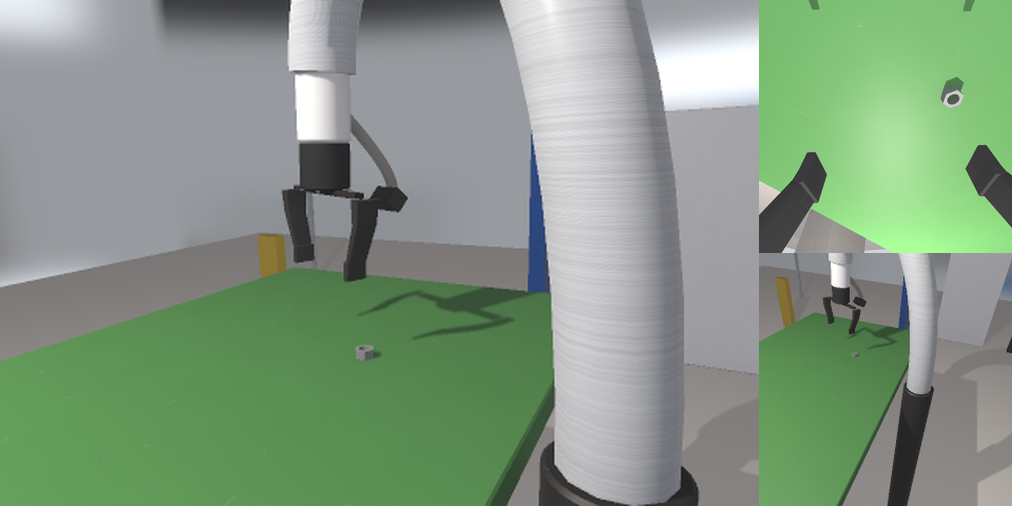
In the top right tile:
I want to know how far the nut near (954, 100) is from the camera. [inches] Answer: 6.6 in
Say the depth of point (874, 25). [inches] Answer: 5.0 in
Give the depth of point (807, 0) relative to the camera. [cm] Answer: 11.8 cm
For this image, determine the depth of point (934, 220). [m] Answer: 0.432 m
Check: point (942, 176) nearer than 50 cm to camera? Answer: Yep
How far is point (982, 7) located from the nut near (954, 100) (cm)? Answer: 8.3 cm
